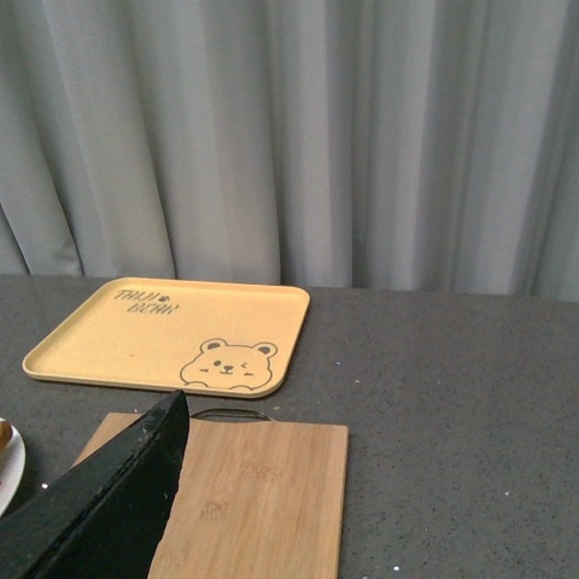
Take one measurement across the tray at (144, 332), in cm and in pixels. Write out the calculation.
Actual size ~ 30.8 cm
Edges: (54, 330), (295, 343)
Apparent size = sqrt((295 - 54)**2 + (343 - 330)**2) = 241 px
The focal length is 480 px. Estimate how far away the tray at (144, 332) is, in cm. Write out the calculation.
Depth = focal length * actual size / apparent size = 480 * 30.8 / 241 = 61.3 cm
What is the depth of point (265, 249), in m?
0.707
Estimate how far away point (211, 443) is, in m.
0.439
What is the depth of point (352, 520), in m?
0.388
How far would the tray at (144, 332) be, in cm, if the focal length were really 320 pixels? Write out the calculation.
Depth = focal length * actual size / apparent size = 320 * 30.8 / 241 = 40.9 cm
